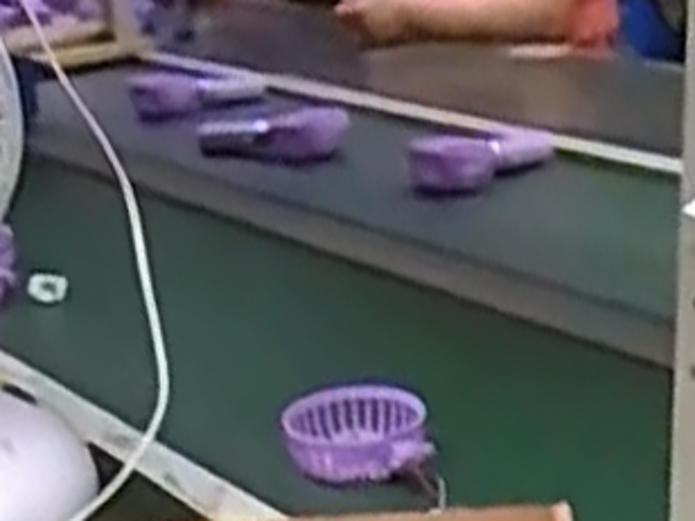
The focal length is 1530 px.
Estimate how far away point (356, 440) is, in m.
0.964
